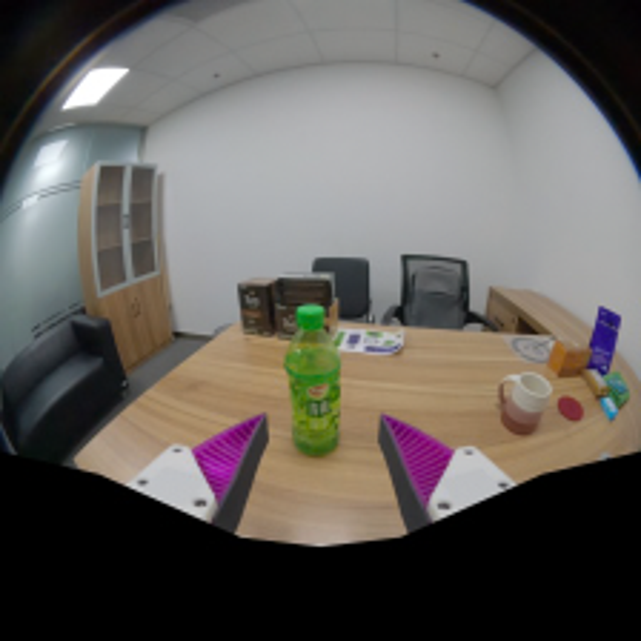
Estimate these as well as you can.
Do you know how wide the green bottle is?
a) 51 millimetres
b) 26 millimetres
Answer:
a)
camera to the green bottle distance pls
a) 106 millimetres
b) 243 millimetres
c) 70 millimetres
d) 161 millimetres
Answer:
b)
